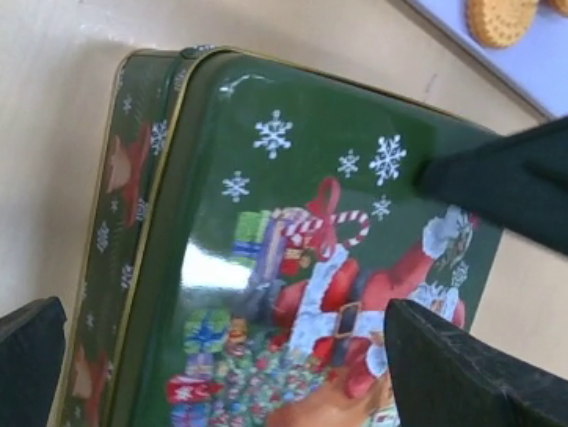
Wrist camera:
1. Give me the depth of pixel 77,124.
[A] 7.2 centimetres [B] 22.1 centimetres [C] 10.4 centimetres [D] 15.2 centimetres
B
2. Which sits closer to the camera, pixel 137,35 or pixel 207,317, in this frame?
[A] pixel 137,35 [B] pixel 207,317
B
3. Depth check: is pixel 250,295 in front of pixel 413,170 from the camera's point of view?
[A] Yes [B] No
A
